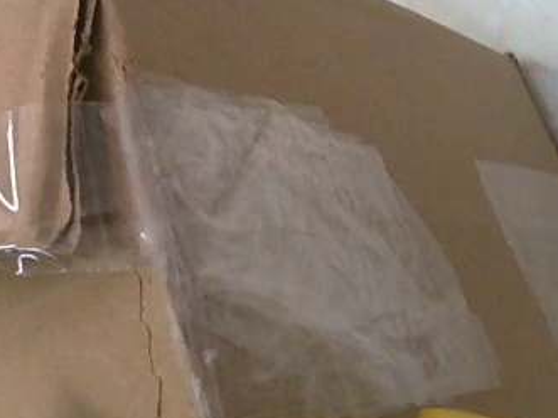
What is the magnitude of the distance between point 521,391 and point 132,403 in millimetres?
82

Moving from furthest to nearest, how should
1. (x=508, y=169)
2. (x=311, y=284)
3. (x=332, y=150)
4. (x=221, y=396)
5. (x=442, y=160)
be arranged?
(x=508, y=169), (x=442, y=160), (x=332, y=150), (x=311, y=284), (x=221, y=396)

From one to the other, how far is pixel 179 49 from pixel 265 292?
40 mm

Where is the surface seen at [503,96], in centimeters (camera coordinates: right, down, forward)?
(6.5, -3.3, 20.5)

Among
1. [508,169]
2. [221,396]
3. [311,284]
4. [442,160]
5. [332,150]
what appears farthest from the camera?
[508,169]

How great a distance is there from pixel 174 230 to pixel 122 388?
0.077 ft

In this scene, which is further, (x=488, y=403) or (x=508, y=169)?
(x=508, y=169)

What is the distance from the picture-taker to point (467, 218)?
150mm

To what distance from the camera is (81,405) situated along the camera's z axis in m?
0.097

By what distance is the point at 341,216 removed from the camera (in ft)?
0.377

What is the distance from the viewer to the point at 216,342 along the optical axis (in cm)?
8.4

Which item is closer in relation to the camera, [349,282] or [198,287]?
[198,287]

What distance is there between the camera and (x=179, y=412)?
0.266 feet

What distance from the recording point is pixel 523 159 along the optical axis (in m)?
0.195

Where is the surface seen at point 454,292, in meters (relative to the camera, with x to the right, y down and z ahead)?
(0.033, 0.016, 0.133)

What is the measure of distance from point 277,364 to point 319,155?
0.042m

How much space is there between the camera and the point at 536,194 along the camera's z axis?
191 mm

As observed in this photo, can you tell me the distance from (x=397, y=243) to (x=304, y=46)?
1.63 inches

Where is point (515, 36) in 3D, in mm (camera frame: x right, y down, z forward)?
(77, -57, 231)

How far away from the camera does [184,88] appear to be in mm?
98

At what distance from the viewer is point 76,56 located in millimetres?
90

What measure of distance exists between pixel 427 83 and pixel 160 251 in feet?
0.337

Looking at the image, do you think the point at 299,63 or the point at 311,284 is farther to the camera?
the point at 299,63
